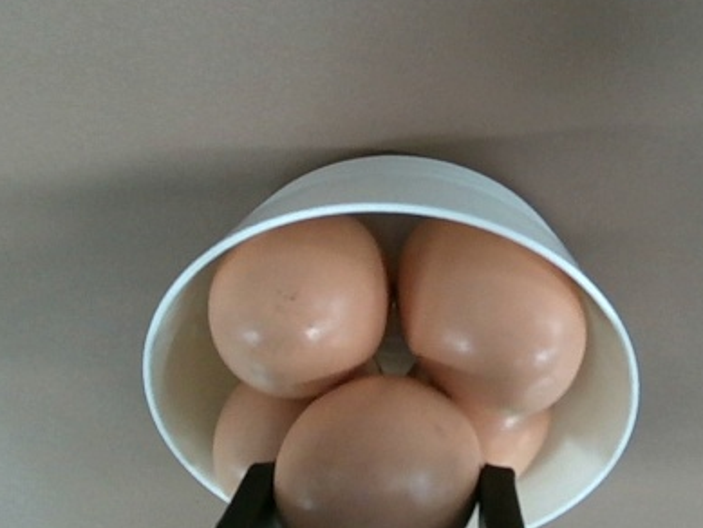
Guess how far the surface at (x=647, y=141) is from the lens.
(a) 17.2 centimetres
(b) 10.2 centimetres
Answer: a
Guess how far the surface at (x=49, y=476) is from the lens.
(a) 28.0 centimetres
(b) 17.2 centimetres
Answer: a
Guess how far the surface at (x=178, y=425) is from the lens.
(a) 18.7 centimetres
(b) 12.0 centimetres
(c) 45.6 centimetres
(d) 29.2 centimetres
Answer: a
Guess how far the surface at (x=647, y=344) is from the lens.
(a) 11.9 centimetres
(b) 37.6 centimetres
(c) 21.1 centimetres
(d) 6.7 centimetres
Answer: c
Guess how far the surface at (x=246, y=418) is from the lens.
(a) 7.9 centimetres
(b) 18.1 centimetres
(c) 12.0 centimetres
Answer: b
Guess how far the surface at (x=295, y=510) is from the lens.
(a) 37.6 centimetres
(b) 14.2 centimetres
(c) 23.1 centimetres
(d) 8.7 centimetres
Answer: b
